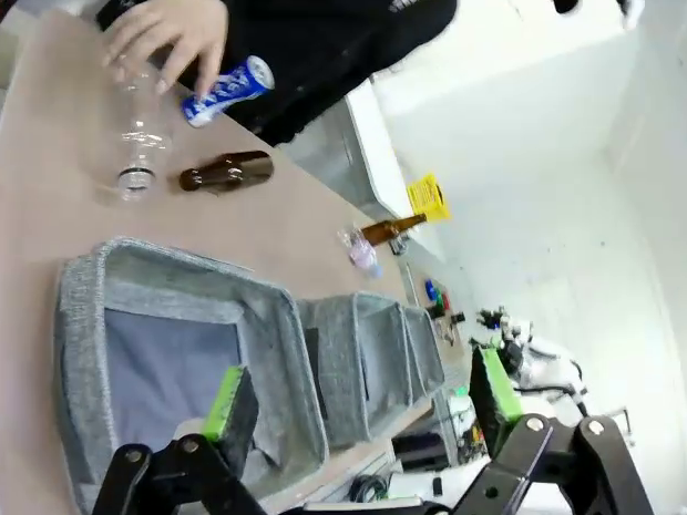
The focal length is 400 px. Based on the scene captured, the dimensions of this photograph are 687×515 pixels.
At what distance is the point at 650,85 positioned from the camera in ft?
6.73

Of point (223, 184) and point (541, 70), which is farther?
point (541, 70)

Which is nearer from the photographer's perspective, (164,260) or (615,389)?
(164,260)

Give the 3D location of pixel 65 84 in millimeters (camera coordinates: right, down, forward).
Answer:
(-295, -185, 326)

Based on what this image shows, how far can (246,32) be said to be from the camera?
542mm

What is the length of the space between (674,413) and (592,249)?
1.74m

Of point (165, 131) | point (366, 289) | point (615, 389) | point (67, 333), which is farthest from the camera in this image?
point (615, 389)

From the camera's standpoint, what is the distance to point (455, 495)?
0.88 m

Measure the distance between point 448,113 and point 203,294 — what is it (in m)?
2.44

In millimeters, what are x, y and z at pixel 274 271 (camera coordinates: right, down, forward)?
(-107, 22, 614)

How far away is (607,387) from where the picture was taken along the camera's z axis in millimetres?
2880

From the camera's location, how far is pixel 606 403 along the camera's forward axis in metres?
2.85

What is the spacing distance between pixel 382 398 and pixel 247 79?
619 mm

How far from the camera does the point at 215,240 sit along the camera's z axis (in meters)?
0.51

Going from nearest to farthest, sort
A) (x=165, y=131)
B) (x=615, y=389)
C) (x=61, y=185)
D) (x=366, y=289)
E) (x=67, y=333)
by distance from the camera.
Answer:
(x=67, y=333) < (x=61, y=185) < (x=165, y=131) < (x=366, y=289) < (x=615, y=389)

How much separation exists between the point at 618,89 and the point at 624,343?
2.15m

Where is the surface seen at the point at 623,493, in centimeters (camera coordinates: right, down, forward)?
(6.2, 5.2, 6.2)

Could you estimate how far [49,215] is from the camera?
0.29m

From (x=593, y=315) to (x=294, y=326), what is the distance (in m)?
3.49

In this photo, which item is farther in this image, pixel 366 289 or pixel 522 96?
pixel 522 96

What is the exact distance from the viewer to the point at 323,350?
54.0 cm

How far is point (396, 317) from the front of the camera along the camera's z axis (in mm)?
796

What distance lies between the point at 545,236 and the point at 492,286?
27.39 inches
